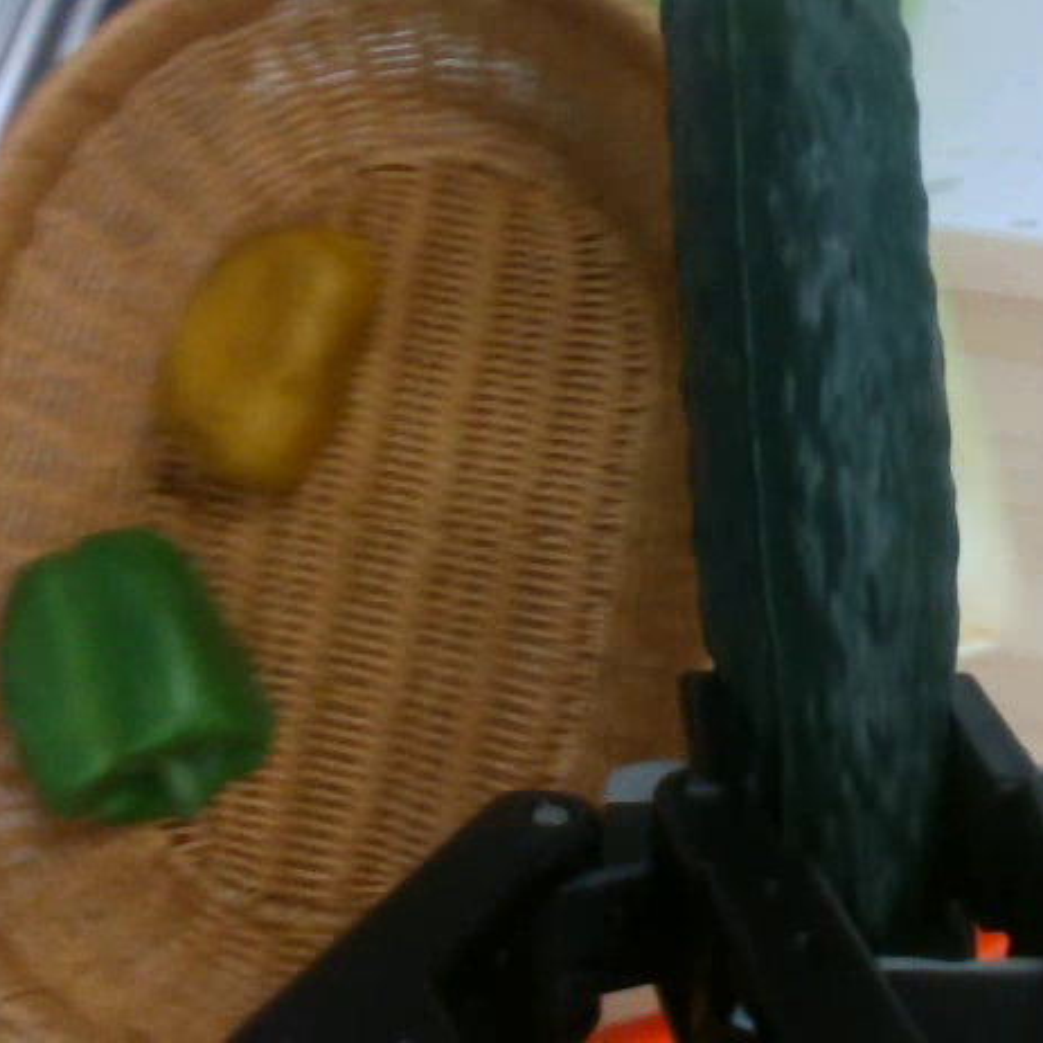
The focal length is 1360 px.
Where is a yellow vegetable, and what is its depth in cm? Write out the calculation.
Location: (271, 332)
Opposite edges: (222, 476), (305, 228)
Size in the image = sqrt((305 - 222)^2 + (476 - 228)^2) = 262 px
Actual size: about 8.4 cm
Distance from the camera = focal length * actual size / size in the image = 1360 * 8.4 / 262 = 43.6 cm
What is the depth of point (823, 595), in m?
0.15
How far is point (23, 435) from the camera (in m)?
0.46
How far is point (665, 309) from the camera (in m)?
0.47
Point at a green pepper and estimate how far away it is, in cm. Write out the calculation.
Location: (136, 706)
Opposite edges: (68, 548), (180, 816)
Size in the image = sqrt((180 - 68)^2 + (816 - 548)^2) = 290 px
Actual size: about 9.0 cm
Distance from the camera = focal length * actual size / size in the image = 1360 * 9.0 / 290 = 42.2 cm
